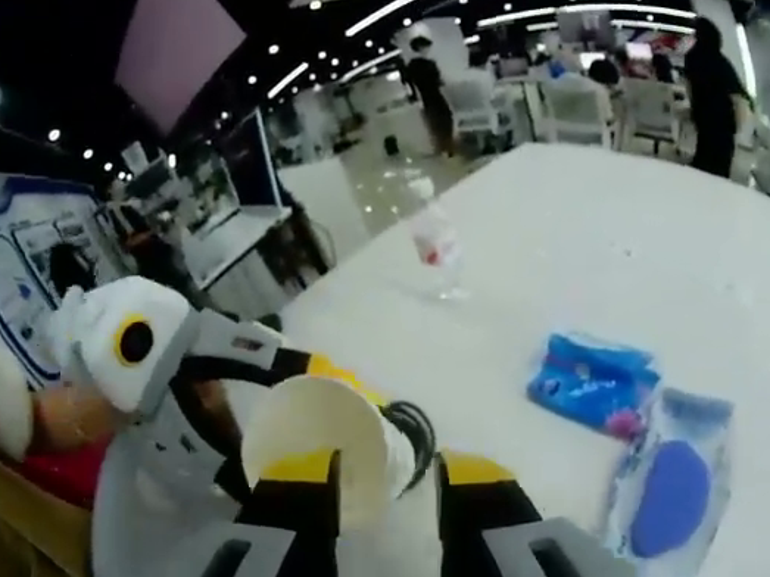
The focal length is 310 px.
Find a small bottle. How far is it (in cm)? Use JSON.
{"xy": [432, 227], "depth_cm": 38.6}
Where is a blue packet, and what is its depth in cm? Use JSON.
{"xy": [595, 381], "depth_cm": 25.5}
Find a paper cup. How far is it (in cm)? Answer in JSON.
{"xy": [311, 414], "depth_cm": 12.5}
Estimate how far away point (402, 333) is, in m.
0.441
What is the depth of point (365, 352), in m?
0.437
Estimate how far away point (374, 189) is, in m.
3.609
